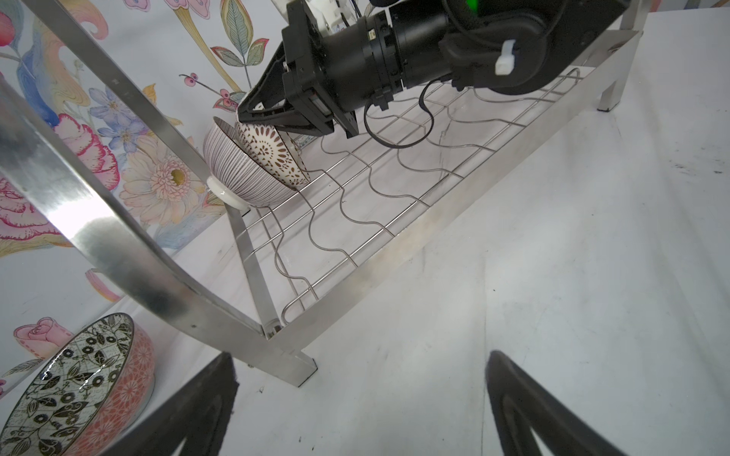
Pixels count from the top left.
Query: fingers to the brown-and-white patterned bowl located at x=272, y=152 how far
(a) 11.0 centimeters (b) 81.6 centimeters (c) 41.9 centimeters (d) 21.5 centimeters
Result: d
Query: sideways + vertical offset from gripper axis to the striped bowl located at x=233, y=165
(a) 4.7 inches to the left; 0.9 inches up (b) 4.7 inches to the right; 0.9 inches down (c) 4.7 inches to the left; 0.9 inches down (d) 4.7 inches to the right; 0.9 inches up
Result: a
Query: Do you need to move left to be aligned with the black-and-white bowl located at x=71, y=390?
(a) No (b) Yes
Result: b
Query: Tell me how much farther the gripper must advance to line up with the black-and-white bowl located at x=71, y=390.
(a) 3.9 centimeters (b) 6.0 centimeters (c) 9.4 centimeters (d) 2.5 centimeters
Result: c
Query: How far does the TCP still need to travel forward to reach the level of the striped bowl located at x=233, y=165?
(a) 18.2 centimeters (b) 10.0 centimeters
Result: a
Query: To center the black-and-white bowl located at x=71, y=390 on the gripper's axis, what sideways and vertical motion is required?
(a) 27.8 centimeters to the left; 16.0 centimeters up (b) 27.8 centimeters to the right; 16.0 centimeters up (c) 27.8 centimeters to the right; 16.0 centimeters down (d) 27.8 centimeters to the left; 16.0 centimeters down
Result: d
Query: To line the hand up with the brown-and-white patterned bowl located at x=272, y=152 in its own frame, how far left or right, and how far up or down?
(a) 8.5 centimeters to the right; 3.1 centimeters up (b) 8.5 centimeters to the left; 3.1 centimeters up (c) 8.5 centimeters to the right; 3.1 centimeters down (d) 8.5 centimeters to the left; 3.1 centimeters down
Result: b
